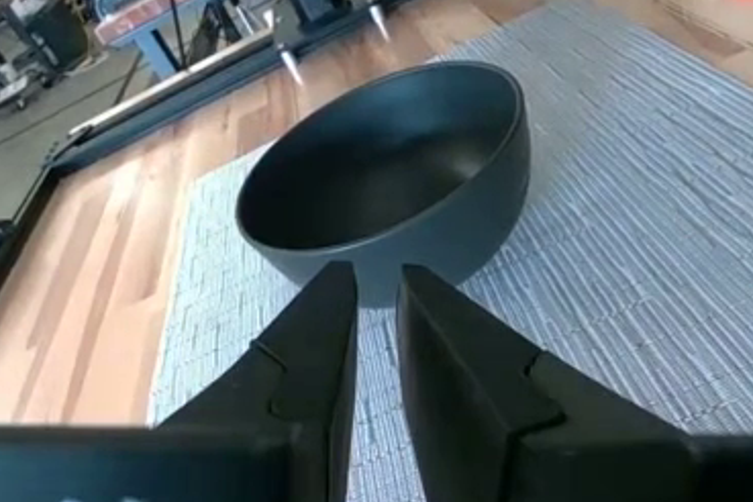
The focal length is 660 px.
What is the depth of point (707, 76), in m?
0.370
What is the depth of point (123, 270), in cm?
52.3
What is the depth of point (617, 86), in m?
0.405
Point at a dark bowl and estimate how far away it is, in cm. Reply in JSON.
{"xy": [386, 188], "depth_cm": 38.4}
